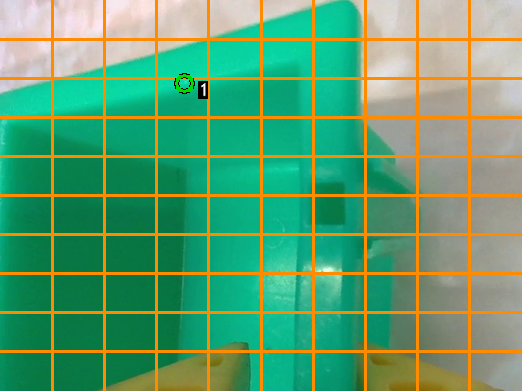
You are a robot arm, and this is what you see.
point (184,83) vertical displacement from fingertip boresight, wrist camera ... Up: 7 cm.
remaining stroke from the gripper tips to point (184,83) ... 2 cm.
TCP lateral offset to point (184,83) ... Left: 3 cm.
